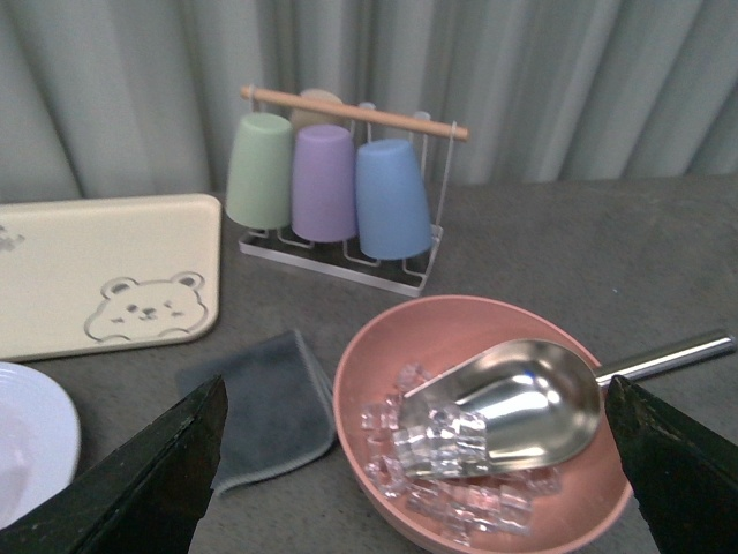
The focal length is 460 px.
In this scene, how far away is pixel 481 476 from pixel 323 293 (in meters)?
0.27

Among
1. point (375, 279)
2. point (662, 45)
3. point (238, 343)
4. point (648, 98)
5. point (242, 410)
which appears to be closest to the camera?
point (242, 410)

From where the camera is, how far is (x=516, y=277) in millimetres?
576

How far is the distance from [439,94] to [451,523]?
1.954 ft

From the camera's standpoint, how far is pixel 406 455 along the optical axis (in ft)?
1.11

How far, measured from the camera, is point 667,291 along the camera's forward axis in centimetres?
57.6

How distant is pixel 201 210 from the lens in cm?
64.0

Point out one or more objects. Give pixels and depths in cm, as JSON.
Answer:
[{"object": "pink bowl", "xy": [381, 347], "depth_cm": 37.2}, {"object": "metal scoop", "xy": [519, 399], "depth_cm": 33.9}]

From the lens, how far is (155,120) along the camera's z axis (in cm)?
59.5

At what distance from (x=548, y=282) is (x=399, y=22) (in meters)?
0.40

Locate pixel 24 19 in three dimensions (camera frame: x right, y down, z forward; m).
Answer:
(-0.388, -0.297, 0.514)

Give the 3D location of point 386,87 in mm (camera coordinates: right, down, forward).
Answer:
(26, -287, 673)

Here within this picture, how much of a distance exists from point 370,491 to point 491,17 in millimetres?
628

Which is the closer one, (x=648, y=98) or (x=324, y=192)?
(x=324, y=192)

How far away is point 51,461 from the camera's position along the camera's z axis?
13.37 inches

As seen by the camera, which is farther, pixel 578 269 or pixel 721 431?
pixel 578 269

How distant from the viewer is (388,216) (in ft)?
1.52

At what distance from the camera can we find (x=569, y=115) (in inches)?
28.18
